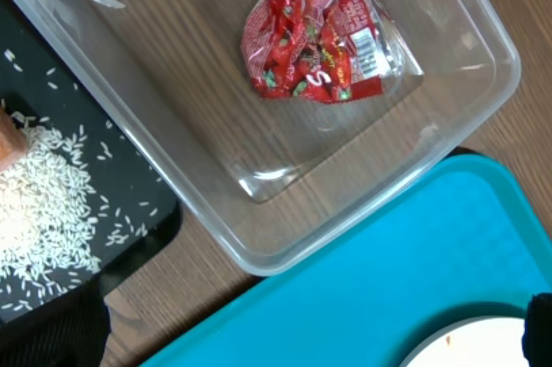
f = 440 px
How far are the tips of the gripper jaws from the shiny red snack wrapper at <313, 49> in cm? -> 21.7 cm
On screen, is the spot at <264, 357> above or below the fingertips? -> below
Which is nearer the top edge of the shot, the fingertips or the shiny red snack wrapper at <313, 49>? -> the shiny red snack wrapper at <313, 49>
